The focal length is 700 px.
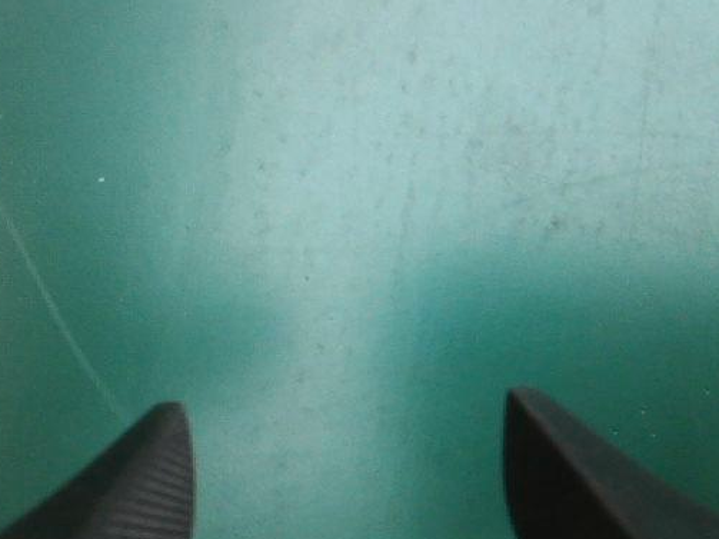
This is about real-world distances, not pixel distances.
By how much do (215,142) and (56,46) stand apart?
0.166 ft

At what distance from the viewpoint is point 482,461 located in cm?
24.7

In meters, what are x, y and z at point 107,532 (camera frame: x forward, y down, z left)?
(0.082, 0.030, 0.029)

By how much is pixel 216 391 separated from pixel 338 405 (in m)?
0.040

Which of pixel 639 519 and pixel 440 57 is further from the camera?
pixel 440 57

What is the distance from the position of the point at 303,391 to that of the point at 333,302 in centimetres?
3.0

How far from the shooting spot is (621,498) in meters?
0.084

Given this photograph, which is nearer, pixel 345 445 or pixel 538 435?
pixel 538 435

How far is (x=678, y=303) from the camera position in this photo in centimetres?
27.2

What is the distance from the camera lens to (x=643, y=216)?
26.6 cm

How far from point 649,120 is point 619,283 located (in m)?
0.061

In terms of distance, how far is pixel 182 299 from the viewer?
0.212 meters

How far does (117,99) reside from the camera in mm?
204

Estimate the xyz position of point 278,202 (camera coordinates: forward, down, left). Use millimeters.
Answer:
(220, -21, 26)

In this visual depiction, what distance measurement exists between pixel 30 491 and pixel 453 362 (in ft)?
0.445

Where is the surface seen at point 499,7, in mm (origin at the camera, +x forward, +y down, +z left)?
(243, -90, -48)

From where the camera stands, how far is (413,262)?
0.236 m

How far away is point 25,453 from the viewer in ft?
0.653

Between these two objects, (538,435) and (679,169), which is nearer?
(538,435)

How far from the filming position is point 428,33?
23.5 centimetres

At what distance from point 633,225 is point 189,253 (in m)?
0.161
